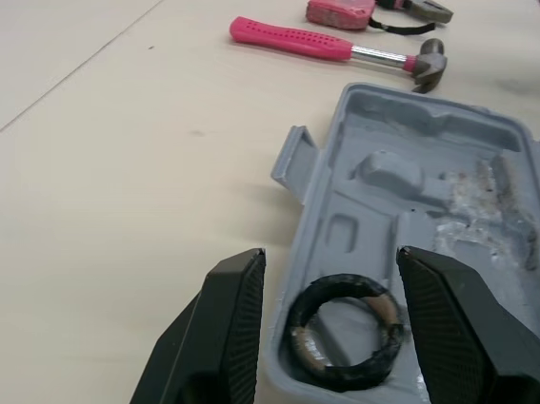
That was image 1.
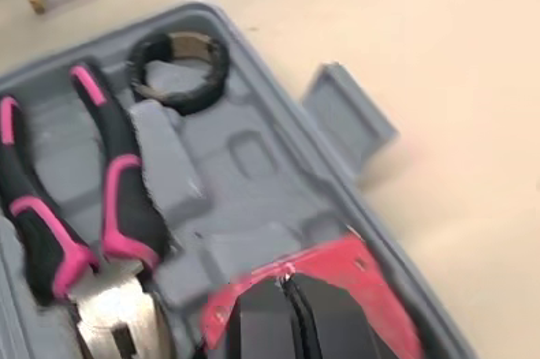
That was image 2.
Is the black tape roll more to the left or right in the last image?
Left.

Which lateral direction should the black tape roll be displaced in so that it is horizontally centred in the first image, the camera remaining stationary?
Left.

